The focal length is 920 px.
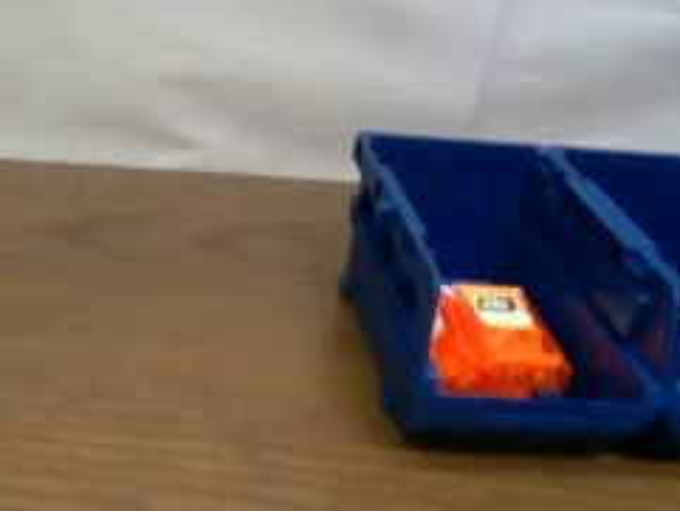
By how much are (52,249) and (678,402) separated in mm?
305

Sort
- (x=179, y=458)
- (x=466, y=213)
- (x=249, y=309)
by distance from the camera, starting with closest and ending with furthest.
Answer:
(x=179, y=458) < (x=249, y=309) < (x=466, y=213)

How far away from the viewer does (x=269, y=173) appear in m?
0.602

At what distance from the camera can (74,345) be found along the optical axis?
1.334 feet

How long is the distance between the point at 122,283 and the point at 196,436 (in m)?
0.125

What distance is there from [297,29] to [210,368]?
239mm

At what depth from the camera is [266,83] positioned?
1.879 feet

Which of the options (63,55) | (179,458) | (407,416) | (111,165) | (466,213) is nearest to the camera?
(179,458)

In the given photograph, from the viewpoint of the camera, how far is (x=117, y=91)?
1.826 ft

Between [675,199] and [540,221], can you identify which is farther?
[675,199]

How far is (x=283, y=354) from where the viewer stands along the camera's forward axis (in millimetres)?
435

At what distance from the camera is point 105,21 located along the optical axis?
1.757 ft

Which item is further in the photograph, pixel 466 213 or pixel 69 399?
pixel 466 213

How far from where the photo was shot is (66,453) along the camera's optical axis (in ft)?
1.126

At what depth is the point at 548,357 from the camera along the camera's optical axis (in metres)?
0.401

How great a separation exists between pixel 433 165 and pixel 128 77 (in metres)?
0.198

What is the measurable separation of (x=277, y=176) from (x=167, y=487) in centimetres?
30.3

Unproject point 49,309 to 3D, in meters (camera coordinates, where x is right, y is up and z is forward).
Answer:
(-0.141, -0.026, 0.429)

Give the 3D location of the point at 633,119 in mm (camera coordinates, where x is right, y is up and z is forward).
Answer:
(177, 83, 631)

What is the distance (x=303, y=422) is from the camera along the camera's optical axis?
0.391 meters

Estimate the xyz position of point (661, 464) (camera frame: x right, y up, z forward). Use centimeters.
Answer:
(13.1, -8.8, 41.5)

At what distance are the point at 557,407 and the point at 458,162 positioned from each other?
15.0 cm

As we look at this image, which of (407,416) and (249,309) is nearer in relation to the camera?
(407,416)
